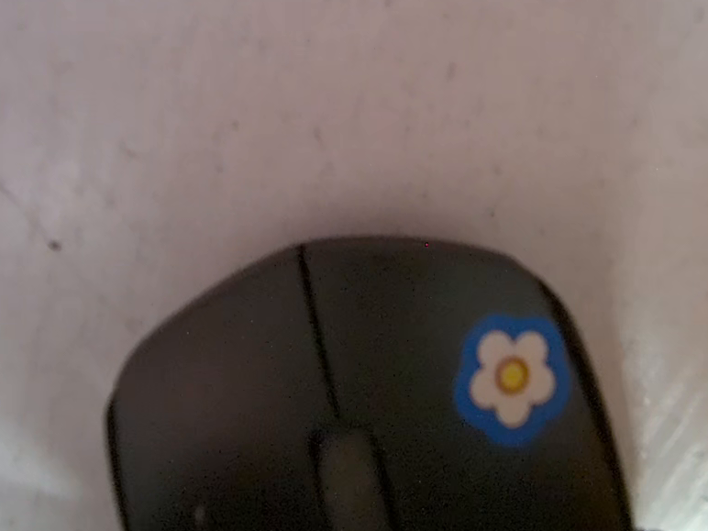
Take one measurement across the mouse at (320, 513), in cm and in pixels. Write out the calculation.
Actual size ≈ 6.0 cm
Edge pixels: (121, 521), (627, 501)
Size in the image = sqrt((627 - 121)^2 + (521 - 501)^2) = 506 px
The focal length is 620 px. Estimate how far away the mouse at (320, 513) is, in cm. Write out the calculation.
Depth = focal length * actual size / size in the image = 620 * 6.0 / 506 = 7.4 cm
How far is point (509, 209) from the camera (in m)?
0.08
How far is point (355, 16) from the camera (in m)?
0.07
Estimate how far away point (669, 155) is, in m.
0.07
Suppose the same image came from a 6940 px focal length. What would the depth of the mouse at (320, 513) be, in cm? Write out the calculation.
Depth = focal length * actual size / size in the image = 6940 * 6.0 / 506 = 82.3 cm
